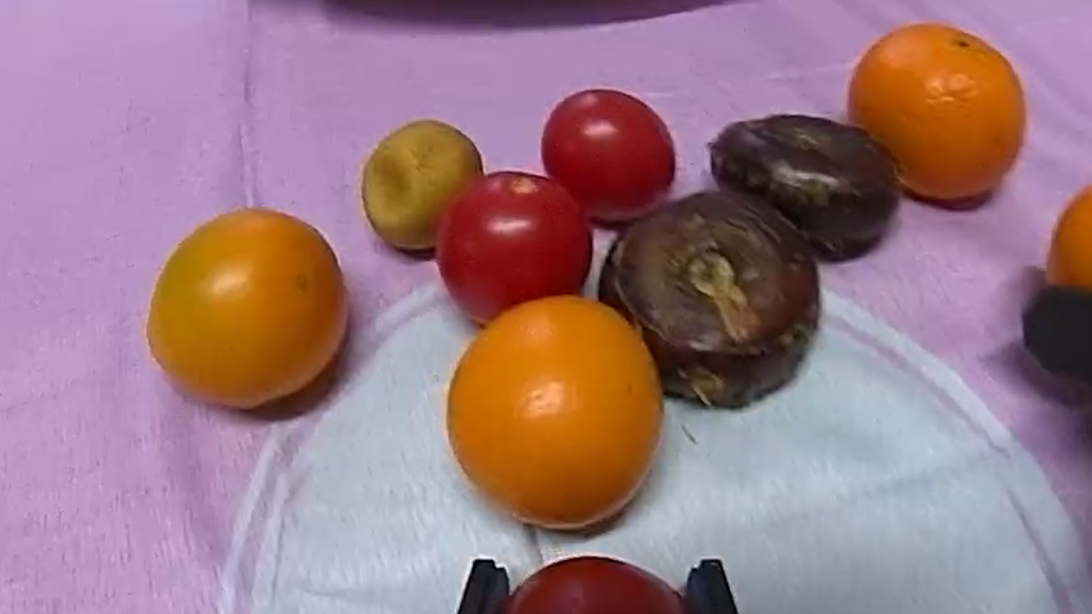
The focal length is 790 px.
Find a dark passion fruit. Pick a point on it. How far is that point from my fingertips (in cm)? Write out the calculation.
Where the fingertips would meet: at (592, 599), depth ~ 13.1 cm
Dark passion fruit: at (716, 280), depth ~ 14.2 cm
Ahead = object depth - fingertip depth = 14.2 - 13.1 = 1.1 cm
Right of the fingertips ~ 2.3 cm
Down from the fingertips ~ -5.5 cm
Total distance = sqrt(ahead**2 + right**2 + down**2) = sqrt(1.1**2 + 2.3**2 + (-5.5)**2) = 6.1 cm
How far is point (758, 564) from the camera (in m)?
0.132
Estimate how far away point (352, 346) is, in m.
0.156
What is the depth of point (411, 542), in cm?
13.4
